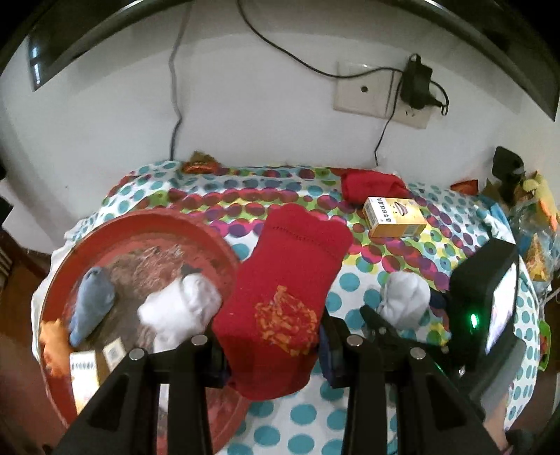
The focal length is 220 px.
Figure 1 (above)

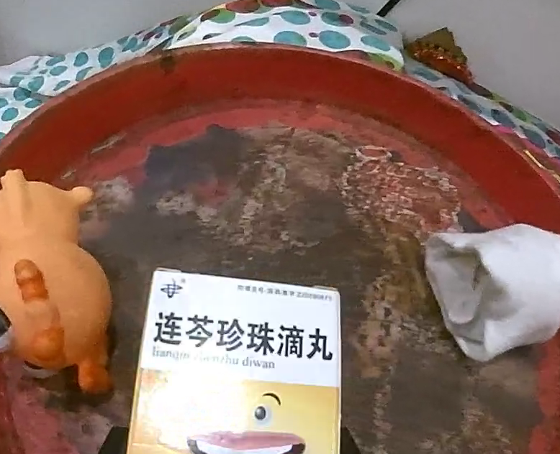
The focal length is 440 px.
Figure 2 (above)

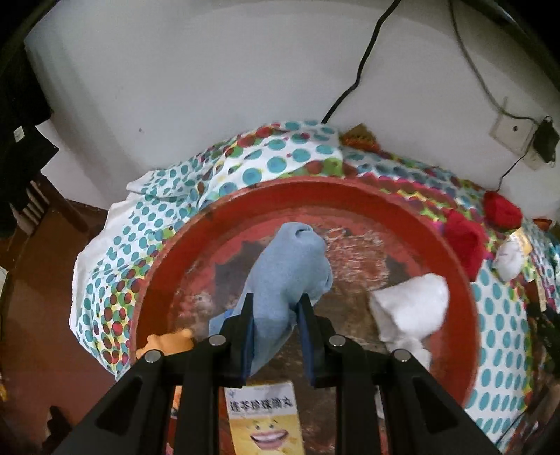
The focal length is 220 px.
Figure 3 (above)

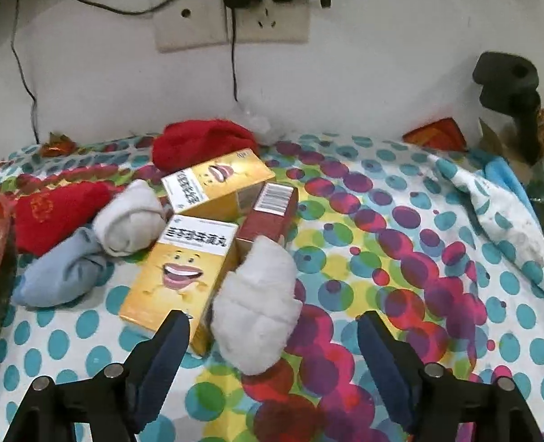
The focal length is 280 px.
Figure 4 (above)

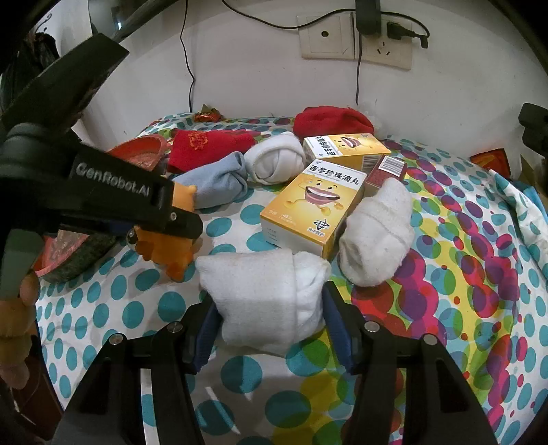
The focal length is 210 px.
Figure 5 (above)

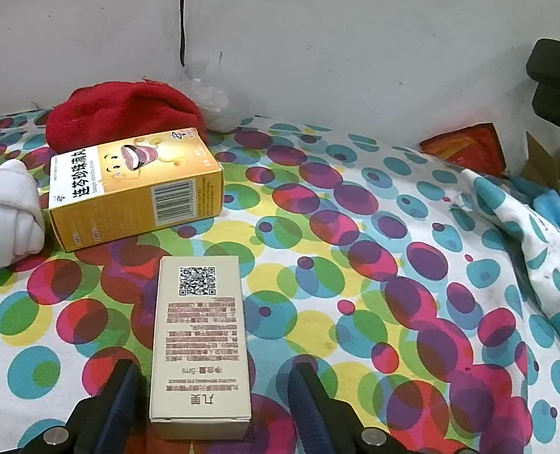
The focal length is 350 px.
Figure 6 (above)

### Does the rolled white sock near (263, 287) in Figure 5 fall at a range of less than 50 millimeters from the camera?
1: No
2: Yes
1

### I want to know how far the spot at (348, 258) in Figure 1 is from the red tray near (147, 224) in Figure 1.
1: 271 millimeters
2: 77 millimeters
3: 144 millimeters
1

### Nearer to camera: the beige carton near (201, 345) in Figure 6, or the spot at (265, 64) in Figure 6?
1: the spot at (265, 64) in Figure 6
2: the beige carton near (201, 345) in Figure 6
2

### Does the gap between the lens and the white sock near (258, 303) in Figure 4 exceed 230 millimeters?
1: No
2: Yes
1

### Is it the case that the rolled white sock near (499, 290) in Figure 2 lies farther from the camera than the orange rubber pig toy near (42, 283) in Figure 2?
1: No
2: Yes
2

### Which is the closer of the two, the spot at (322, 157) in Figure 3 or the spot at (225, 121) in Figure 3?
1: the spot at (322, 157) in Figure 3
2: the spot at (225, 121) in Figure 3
1

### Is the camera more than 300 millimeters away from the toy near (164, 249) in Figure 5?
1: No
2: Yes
1

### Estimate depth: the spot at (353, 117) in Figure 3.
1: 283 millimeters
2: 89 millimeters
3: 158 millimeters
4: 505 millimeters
1

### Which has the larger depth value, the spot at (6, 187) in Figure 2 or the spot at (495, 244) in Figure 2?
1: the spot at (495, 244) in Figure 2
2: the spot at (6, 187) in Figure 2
1

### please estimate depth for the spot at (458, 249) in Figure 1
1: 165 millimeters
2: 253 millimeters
2

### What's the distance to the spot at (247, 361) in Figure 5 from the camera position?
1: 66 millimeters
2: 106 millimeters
2

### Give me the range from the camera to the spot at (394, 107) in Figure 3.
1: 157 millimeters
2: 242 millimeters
2

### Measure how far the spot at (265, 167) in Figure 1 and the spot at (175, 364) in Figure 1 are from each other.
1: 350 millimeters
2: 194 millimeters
1

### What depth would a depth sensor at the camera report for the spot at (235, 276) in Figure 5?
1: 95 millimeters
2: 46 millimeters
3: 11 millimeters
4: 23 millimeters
1

